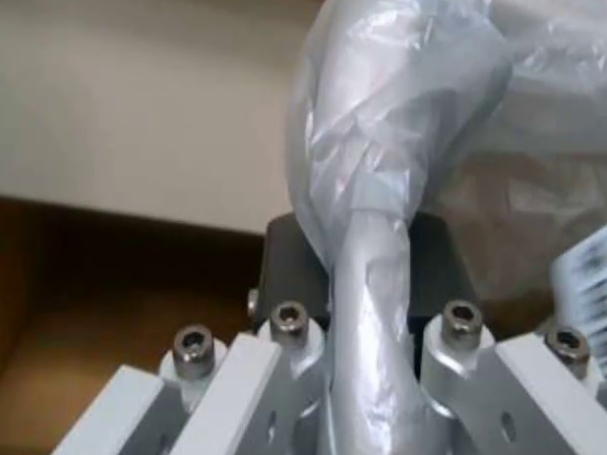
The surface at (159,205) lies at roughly thirty-six centimetres from the camera.
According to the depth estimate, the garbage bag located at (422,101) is eleven centimetres from the camera.
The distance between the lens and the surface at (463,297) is eleven centimetres.
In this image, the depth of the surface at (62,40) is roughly thirty-one centimetres.
